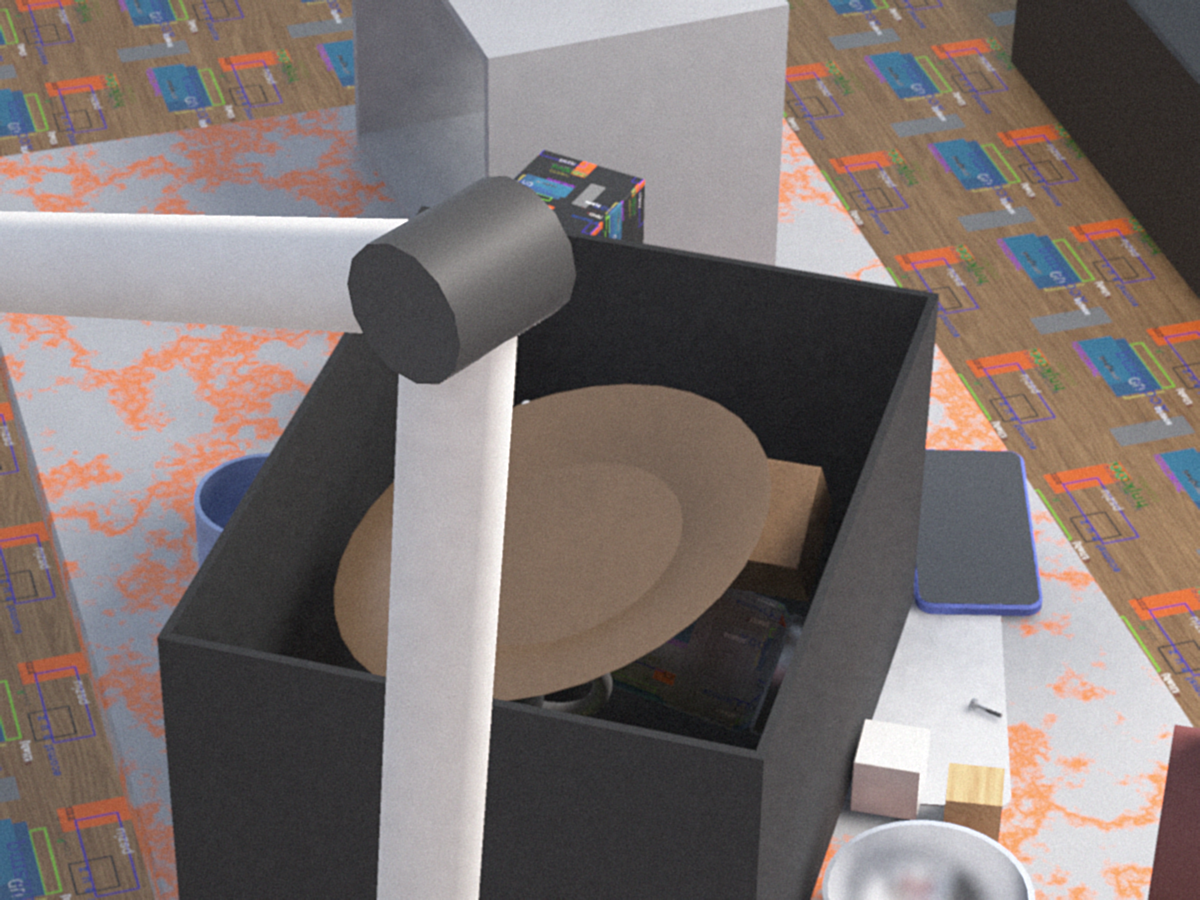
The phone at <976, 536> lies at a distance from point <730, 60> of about 0.34 m.
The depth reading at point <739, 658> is 1.84 m.
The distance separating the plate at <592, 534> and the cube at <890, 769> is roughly 0.22 m.
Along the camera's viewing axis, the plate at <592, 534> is 1.79 m out.
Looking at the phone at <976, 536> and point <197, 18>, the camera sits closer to the phone at <976, 536>.
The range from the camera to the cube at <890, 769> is 1.86 m.
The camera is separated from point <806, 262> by 2.32 m.
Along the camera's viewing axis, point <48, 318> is 2.26 m out.
